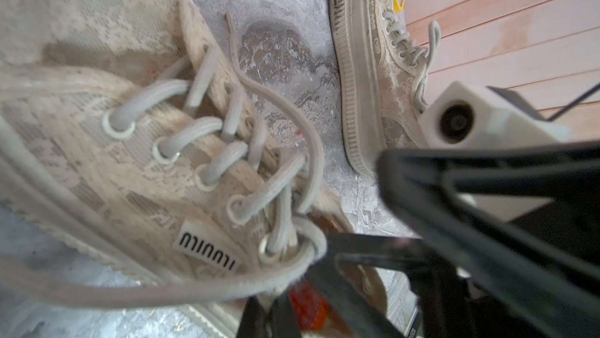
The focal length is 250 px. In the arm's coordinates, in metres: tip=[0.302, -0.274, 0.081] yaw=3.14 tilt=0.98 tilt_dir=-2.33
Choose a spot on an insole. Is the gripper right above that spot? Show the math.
Insole: pixel (307, 305)
Where the gripper would land: (185, 263)
Gap right in the picture ~ 0.005 m
Gap up in the picture ~ -0.002 m
Picture right, in the arm's axes = (cos(yaw), sin(yaw)) = (cos(3.14), sin(3.14)) = (-1.000, 0.002)
Picture up, in the arm's axes = (-sin(yaw), cos(yaw)) = (-0.002, -1.000)
Move = gap right * picture right + gap up * picture up = 0.005 * (-1.000, 0.002) + (-0.002) * (-0.002, -1.000) = (-0.005, 0.002) m
Goal = tip + move = (0.302, -0.274) + (-0.005, 0.002) = (0.297, -0.272) m
Length of the move = sqrt((-0.005)**2 + 0.002**2) = 0.005 m
Lined up (within 0.02 m)? 0.005 < 0.02, so yes
